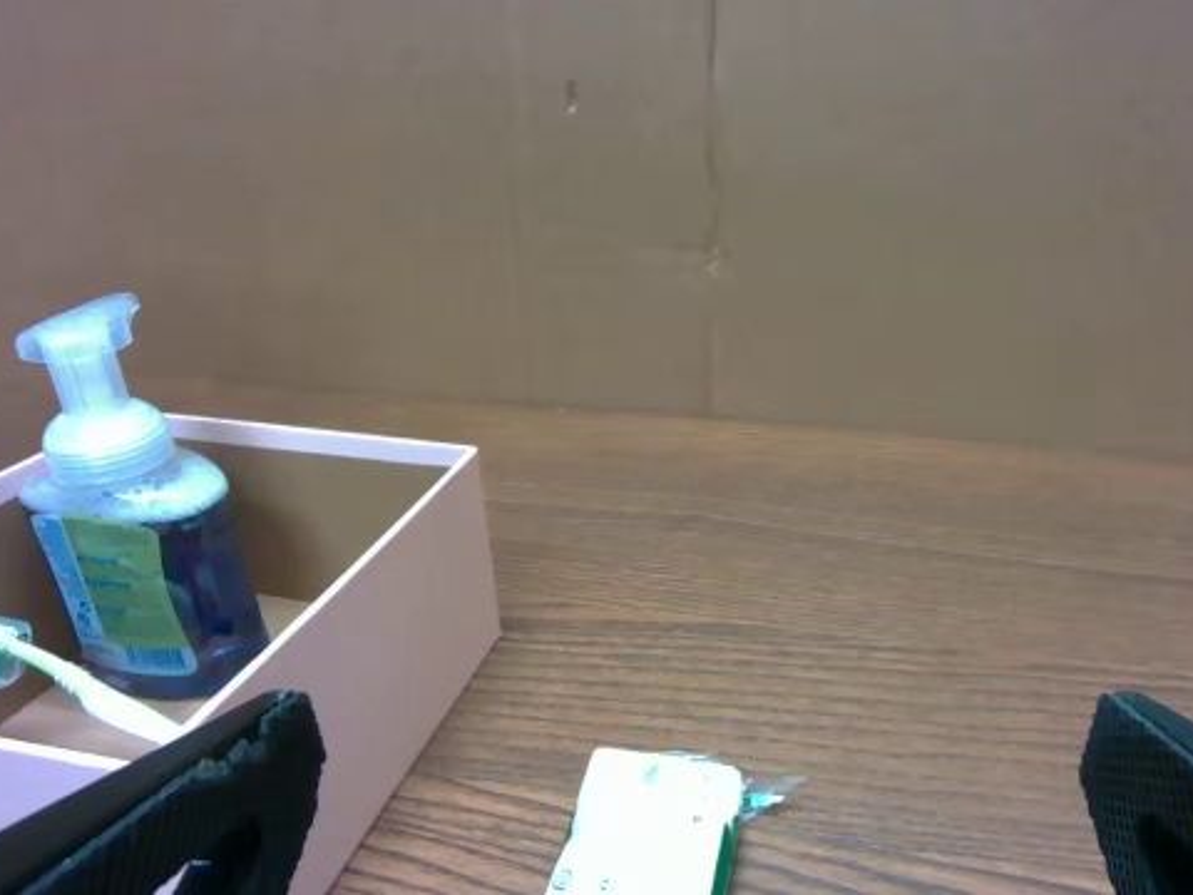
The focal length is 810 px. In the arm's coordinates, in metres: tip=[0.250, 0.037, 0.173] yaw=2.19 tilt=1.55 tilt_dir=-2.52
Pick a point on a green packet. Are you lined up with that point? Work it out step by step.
Green packet: pixel (647, 824)
Where the gripper would land if it went straight down: below the image
Offset right in the image ≈ -0.014 m
Offset up in the image ≈ 0.120 m
Image right, in the arm's axes = (cos(yaw), sin(yaw)) = (cos(2.19), sin(2.19)) = (-0.580, 0.814)
Image up, in the arm's axes = (-sin(yaw), cos(yaw)) = (-0.814, -0.580)
Move = offset right * image right + offset up * image up = -0.014 * (-0.580, 0.814) + 0.120 * (-0.814, -0.580) = (-0.090, -0.081) m
New position = tip + move = (0.250, 0.037) + (-0.090, -0.081) = (0.160, -0.044) m
Length of the move = sqrt((-0.090)^2 + (-0.081)^2) = 0.121 m
Lined up (within 0.02 m)? 0.121 >= 0.02, so no
